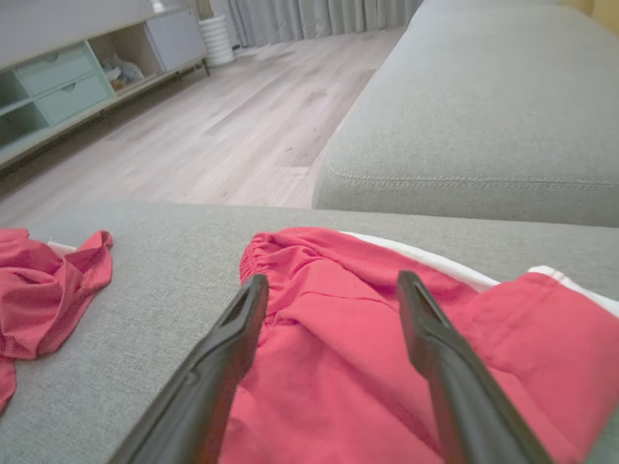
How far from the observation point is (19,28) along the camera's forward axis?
1.862m

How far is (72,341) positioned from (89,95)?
2.192m

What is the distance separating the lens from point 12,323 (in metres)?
0.223

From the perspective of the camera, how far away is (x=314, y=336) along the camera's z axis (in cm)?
13.8

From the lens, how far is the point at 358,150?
455mm

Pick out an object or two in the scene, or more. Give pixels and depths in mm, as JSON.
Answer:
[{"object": "low cabinet", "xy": [43, 84], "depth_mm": 1717}, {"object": "wooden floor", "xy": [224, 141], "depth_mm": 1582}, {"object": "shorts", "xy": [366, 360], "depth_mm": 118}]

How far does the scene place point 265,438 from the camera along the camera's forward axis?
0.116m

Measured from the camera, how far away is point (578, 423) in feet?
0.355

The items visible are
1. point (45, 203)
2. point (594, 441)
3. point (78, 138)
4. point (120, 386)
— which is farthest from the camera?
point (78, 138)

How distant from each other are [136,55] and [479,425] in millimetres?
2885

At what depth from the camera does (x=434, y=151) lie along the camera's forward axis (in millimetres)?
404

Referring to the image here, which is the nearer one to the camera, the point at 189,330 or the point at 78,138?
the point at 189,330

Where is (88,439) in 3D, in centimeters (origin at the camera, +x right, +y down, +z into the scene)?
(-12.1, 11.3, 16.8)

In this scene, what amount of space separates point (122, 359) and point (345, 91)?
1837 mm

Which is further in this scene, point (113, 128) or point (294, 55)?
point (294, 55)

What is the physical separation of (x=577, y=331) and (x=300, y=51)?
10.481 ft

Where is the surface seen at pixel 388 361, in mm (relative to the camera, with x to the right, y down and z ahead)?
(30, 49, 116)

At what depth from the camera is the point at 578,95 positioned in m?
0.414
